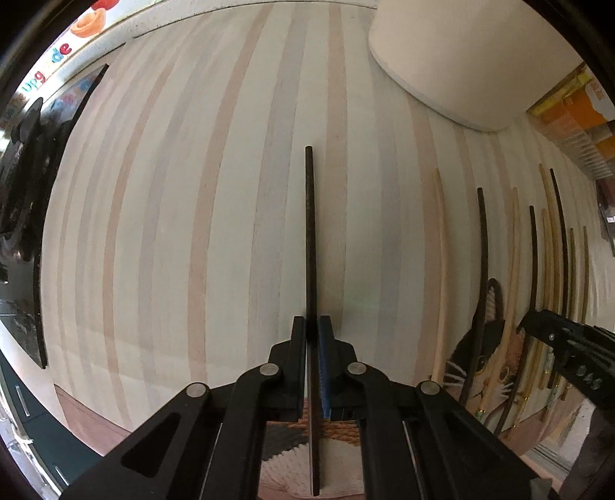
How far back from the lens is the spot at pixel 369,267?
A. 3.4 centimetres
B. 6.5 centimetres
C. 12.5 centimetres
C.

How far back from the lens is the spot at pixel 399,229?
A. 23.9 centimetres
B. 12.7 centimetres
B.

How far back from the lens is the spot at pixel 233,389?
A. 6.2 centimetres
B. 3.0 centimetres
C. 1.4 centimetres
A.

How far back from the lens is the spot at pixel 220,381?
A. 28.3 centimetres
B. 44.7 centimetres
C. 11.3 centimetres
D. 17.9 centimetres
C.

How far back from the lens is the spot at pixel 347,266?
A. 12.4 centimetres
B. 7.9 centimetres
A.

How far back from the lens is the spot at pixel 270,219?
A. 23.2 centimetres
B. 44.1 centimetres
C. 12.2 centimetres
C.

